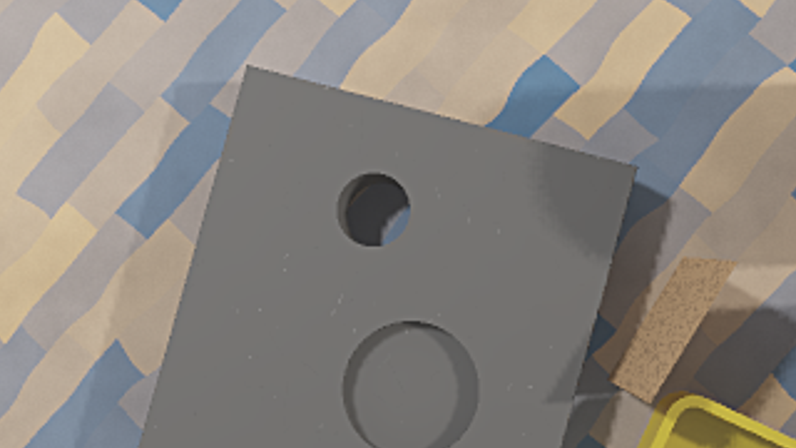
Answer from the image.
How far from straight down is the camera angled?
9 deg
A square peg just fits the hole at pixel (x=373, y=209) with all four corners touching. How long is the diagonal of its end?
3.0 centimeters
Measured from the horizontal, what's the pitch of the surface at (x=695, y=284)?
78 deg
